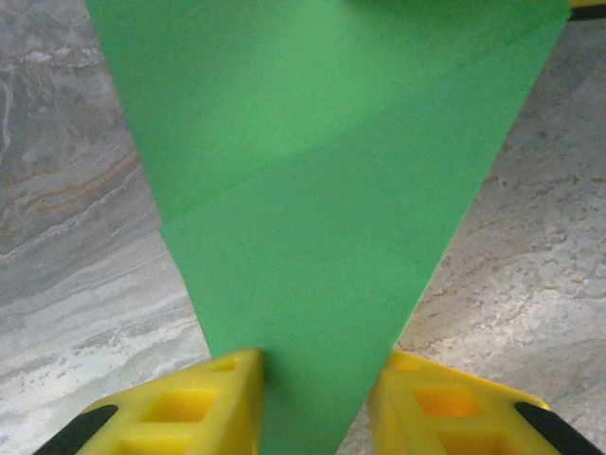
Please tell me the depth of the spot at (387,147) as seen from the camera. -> 8.1 centimeters
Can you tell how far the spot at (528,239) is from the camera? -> 10.4 centimeters
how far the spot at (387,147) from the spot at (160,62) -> 7.4 centimeters
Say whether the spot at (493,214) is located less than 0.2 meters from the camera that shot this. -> yes
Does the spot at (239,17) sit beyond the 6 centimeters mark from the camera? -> yes
